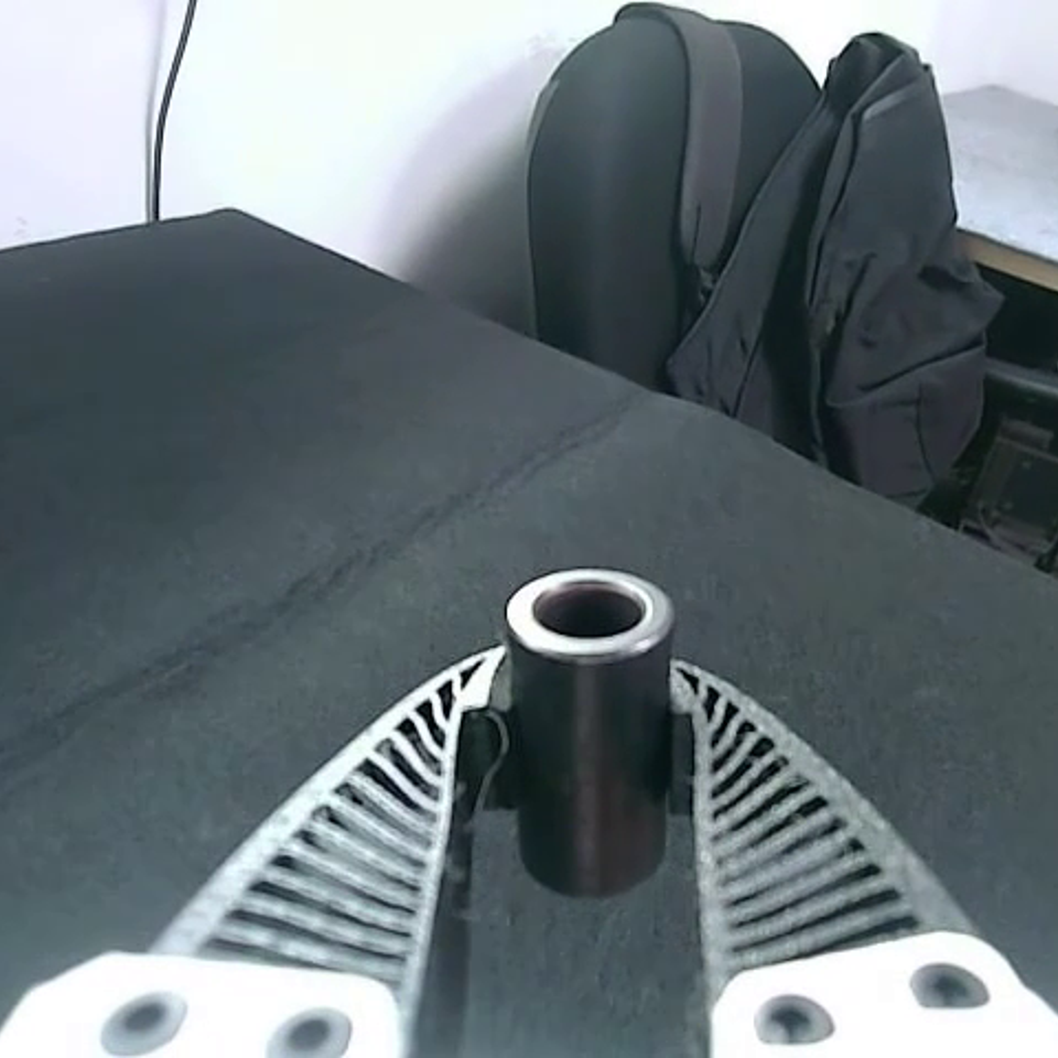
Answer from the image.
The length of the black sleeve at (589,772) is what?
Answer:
close to 4.1 cm
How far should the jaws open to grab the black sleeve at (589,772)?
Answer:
Maybe 2.0 cm.
